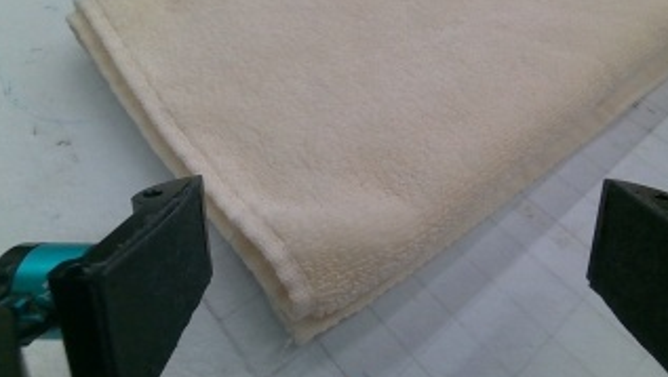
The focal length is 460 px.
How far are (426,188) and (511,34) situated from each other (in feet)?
0.329

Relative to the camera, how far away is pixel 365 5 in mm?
210

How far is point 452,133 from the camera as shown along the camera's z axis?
16.5 centimetres

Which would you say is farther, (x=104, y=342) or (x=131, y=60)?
(x=131, y=60)

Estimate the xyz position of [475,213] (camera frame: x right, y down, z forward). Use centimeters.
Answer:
(5.1, 0.9, 16.2)

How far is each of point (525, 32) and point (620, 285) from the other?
0.491 feet

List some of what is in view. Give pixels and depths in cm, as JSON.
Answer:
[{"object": "towel", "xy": [414, 83], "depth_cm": 18.1}]

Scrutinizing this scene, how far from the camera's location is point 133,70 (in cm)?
17.8

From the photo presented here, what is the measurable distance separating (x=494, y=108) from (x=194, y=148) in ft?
0.368

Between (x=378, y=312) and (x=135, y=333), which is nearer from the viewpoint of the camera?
(x=135, y=333)

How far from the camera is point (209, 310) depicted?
0.148 metres

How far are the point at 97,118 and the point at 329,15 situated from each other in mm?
109

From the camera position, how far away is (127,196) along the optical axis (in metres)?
0.173

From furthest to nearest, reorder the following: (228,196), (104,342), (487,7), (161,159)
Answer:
(487,7), (161,159), (228,196), (104,342)

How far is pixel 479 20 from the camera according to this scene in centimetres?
20.8

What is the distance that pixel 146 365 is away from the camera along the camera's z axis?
7.5 centimetres

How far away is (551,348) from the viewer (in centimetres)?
14.5

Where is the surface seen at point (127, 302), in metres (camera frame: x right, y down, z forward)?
(-0.031, 0.017, 0.070)
